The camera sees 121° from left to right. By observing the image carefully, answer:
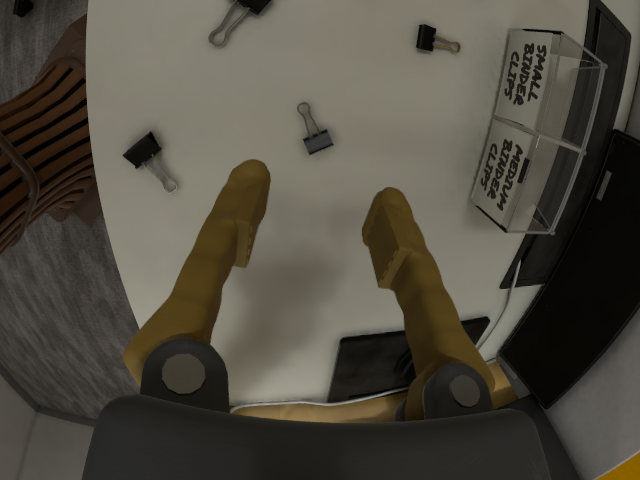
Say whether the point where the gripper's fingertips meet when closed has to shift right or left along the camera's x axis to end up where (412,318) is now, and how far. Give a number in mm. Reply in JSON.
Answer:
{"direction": "right", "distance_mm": 31}

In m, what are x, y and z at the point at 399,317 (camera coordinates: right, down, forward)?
(0.095, 0.092, 0.345)

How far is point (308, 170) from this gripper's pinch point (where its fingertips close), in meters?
0.101

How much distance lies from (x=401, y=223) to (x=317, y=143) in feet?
0.391

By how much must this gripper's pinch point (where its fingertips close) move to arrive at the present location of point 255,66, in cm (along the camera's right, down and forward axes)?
(-4.3, -10.1, 4.4)

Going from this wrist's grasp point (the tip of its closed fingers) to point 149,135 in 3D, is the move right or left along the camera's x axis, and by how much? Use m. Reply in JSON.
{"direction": "left", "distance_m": 0.125}

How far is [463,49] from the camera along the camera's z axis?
189mm

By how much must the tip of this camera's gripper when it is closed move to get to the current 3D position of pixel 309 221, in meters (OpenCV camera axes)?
(-0.008, 0.001, 0.119)

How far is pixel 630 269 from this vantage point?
0.779 ft

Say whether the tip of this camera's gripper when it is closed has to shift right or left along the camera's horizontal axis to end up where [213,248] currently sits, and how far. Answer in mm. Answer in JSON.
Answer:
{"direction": "left", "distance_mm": 31}

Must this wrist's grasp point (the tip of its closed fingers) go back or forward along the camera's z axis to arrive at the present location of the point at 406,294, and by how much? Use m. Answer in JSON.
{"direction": "back", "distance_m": 0.032}

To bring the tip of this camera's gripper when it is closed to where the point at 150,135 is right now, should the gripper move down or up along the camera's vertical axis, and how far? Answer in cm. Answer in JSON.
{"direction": "up", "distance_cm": 6.0}

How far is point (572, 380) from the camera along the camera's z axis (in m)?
0.310

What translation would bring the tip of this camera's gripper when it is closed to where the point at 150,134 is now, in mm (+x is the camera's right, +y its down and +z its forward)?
(-124, -61, 54)

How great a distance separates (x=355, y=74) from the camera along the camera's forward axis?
19.3 cm

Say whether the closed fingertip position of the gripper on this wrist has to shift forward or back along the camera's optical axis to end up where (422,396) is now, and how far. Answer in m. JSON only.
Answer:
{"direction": "back", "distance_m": 0.069}

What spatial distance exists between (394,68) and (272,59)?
8.8 cm

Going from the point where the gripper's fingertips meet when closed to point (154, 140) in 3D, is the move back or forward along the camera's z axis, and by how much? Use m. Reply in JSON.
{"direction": "forward", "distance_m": 0.056}

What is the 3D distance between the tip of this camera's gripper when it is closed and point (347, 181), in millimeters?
111
